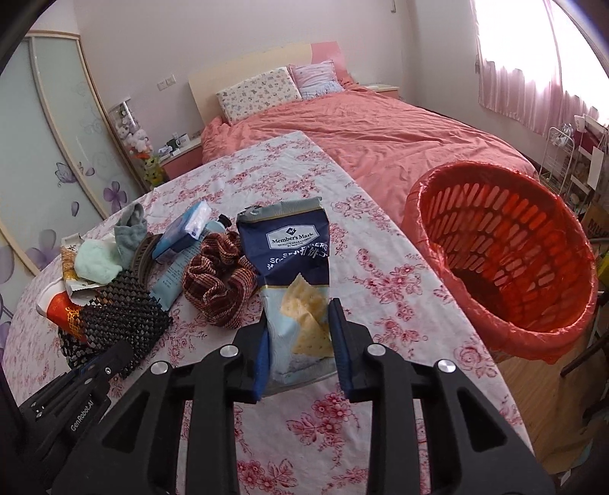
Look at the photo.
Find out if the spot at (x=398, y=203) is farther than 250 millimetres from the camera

yep

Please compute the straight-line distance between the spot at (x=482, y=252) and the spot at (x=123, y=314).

519 millimetres

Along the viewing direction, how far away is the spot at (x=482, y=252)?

338 millimetres

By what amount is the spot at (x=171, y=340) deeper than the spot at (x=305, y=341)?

63 millimetres

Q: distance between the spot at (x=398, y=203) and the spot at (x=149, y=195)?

599 millimetres

